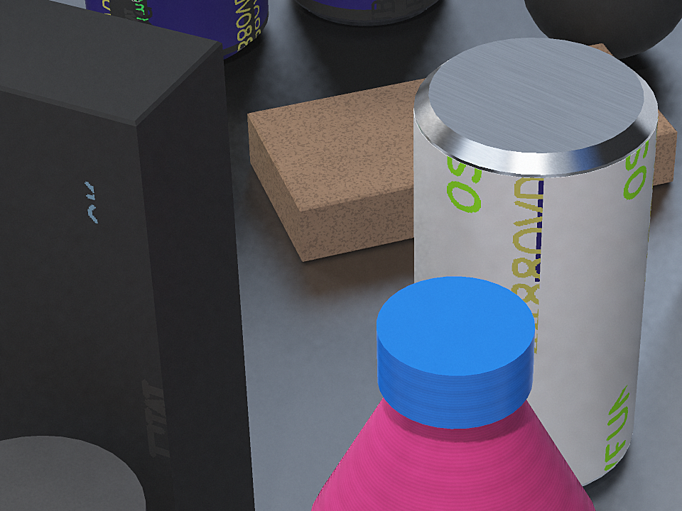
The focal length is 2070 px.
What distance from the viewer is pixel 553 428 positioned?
587 millimetres

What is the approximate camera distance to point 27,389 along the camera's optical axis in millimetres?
523

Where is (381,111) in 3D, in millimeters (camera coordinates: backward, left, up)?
(-734, -15, 51)

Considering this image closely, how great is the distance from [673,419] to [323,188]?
0.476ft

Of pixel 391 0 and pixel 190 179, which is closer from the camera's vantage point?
pixel 190 179

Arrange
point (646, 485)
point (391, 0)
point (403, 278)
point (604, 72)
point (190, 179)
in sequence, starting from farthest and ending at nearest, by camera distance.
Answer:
point (391, 0) > point (403, 278) > point (646, 485) > point (604, 72) > point (190, 179)

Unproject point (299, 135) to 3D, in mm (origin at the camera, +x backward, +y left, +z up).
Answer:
(-724, 15, 42)

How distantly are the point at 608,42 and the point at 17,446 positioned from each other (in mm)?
350

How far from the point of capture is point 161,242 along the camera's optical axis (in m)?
0.478

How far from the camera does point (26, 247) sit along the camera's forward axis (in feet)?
1.616

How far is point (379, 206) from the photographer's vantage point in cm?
69.8

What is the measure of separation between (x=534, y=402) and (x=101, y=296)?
0.481 ft

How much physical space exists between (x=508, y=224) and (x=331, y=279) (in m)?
0.157

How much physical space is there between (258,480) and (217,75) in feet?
0.568

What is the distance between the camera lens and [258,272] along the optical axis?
0.698 m

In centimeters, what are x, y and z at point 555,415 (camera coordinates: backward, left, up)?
(-58.4, -6.1, -4.5)

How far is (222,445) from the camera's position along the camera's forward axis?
53.9 cm

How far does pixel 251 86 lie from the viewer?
79.2 cm

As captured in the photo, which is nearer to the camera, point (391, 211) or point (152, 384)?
point (152, 384)

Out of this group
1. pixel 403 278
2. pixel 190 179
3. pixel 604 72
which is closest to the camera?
pixel 190 179

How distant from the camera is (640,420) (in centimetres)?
63.3

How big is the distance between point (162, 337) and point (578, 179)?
12.0 cm

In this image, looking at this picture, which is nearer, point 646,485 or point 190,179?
point 190,179
